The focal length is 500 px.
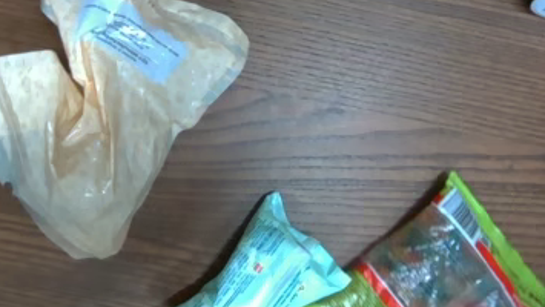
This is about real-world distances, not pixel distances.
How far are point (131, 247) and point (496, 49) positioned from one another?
1.035 feet

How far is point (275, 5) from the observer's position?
372mm

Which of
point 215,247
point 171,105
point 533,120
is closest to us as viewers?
point 171,105

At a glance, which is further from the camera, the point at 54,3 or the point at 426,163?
the point at 426,163

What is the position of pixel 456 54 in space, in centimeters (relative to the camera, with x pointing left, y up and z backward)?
(-13.9, 7.5, -38.9)

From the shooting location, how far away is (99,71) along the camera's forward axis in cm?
30.2

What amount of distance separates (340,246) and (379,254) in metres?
0.031

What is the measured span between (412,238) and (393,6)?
17.5 cm

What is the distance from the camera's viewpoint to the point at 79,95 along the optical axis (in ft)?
0.996

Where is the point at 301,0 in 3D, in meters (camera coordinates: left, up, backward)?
(-0.021, 0.113, -0.374)

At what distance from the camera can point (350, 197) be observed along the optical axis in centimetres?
38.3

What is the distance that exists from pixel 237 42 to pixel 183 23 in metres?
0.039

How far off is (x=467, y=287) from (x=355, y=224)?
0.096 meters

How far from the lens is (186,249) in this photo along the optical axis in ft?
1.211

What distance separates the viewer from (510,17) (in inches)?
15.50

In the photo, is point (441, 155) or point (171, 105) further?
point (441, 155)

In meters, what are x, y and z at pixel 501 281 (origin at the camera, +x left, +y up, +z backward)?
(-0.173, -0.097, -0.383)

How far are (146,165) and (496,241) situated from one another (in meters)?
0.269

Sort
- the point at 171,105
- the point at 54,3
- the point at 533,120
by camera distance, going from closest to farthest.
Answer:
the point at 54,3 < the point at 171,105 < the point at 533,120

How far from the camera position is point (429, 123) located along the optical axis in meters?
0.388

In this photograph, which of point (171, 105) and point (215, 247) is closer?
point (171, 105)

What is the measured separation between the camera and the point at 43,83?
286 millimetres

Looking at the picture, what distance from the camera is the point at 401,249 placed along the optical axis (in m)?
0.382
